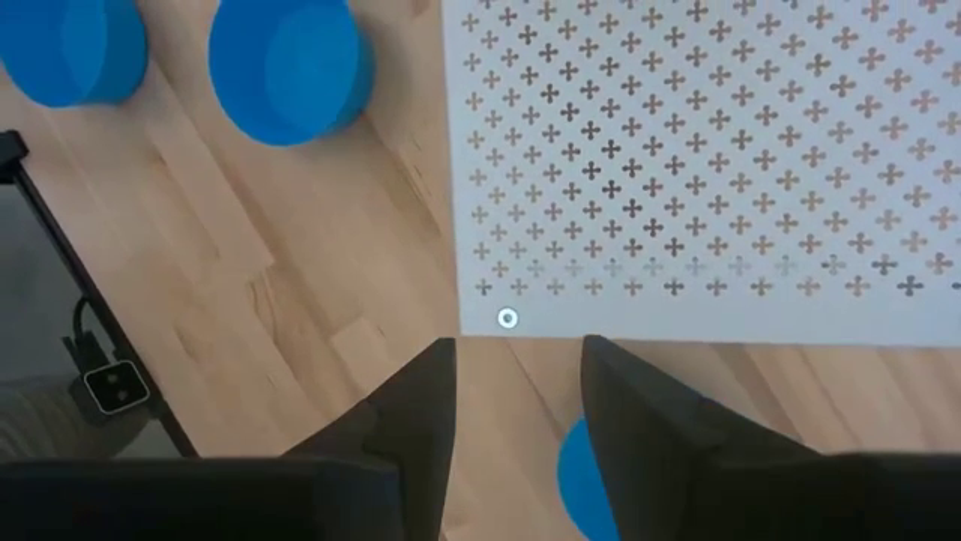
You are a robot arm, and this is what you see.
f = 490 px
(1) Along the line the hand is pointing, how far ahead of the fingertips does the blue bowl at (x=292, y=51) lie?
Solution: 30.8 cm.
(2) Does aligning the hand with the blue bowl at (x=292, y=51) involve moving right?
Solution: nope
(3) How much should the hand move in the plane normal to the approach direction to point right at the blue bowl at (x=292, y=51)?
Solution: Left by 15.2 cm, up by 8.5 cm.
